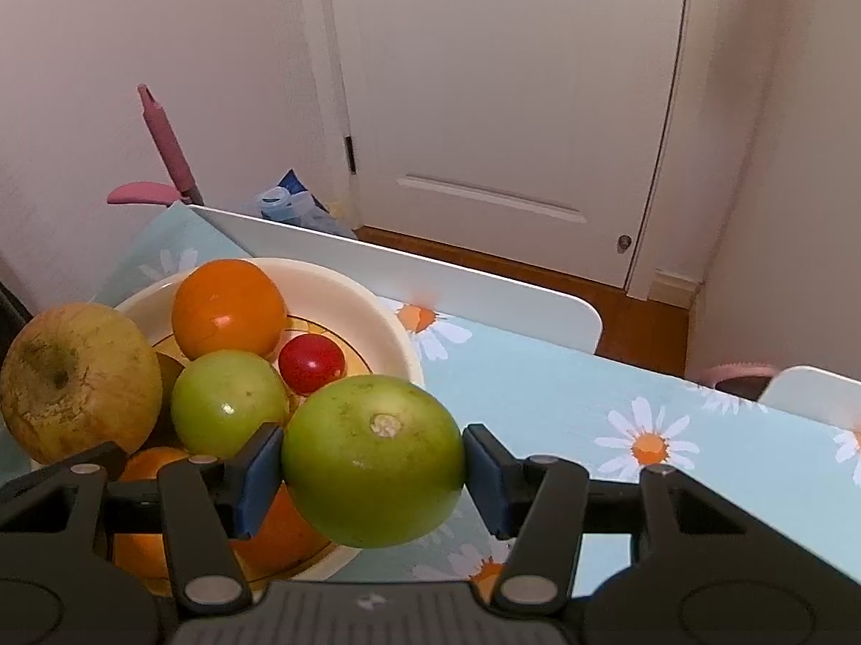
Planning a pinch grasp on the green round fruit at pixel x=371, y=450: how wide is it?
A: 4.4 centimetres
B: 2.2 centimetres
A
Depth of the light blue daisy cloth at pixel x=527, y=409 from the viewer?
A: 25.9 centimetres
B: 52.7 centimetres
A
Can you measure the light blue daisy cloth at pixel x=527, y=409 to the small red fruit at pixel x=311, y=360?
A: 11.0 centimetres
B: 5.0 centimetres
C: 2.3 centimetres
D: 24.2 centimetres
A
